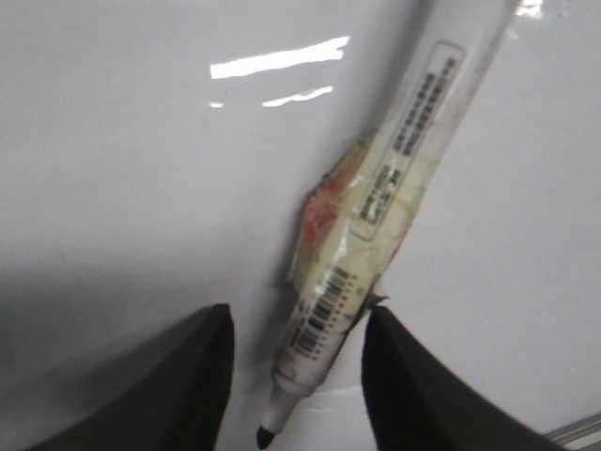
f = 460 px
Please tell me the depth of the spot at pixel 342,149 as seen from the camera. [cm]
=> The camera is separated from the spot at pixel 342,149 by 12.3 cm.
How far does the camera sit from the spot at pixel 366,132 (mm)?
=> The spot at pixel 366,132 lies at roughly 122 mm from the camera.
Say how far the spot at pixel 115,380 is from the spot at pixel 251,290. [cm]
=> Measured point to point, the spot at pixel 115,380 and the spot at pixel 251,290 are 4.5 cm apart.
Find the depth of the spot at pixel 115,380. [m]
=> From the lens, the spot at pixel 115,380 is about 0.130 m away.
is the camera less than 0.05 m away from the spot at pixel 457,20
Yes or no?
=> no
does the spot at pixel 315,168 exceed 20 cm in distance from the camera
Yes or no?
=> no
